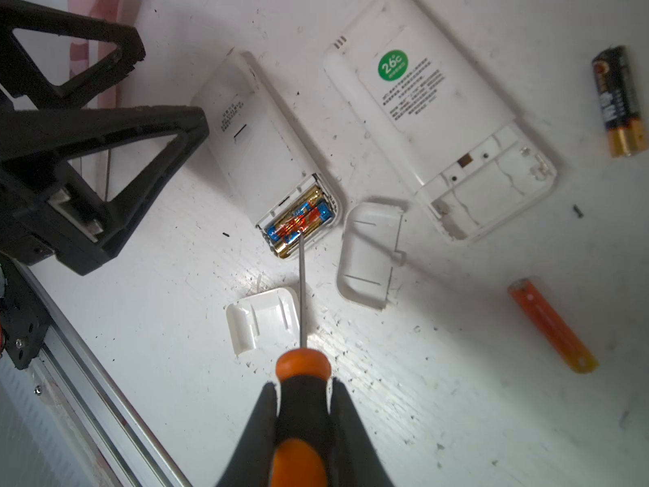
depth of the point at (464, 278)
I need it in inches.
Approximately 5.9 inches.
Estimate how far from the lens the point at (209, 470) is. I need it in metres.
Its depth is about 0.206 metres.
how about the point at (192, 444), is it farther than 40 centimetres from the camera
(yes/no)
no
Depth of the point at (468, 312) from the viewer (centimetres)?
15.1 centimetres, roughly.
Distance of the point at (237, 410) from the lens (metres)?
Approximately 0.197 metres.
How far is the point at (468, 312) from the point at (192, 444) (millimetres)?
Around 223 millimetres, point to point.
